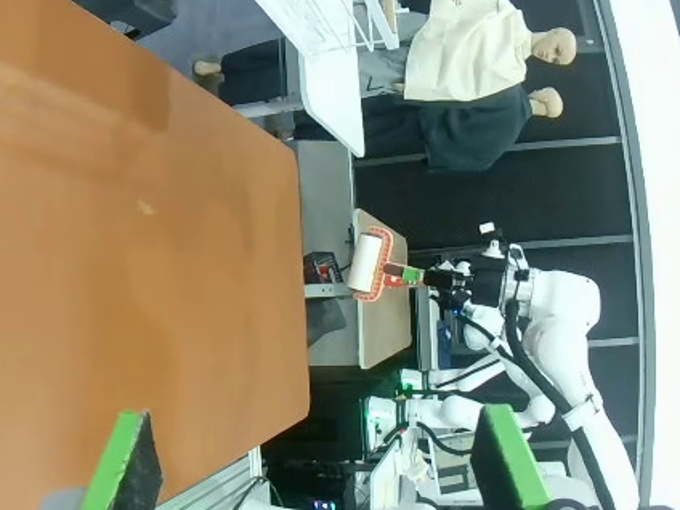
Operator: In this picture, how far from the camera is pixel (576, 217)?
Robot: About 361.1 cm
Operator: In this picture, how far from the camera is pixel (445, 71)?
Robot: About 229.2 cm
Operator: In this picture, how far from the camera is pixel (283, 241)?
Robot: About 115.8 cm
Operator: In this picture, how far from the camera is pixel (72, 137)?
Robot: About 55.2 cm
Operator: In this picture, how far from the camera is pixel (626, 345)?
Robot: About 350.0 cm
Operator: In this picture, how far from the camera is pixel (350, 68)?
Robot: About 174.2 cm
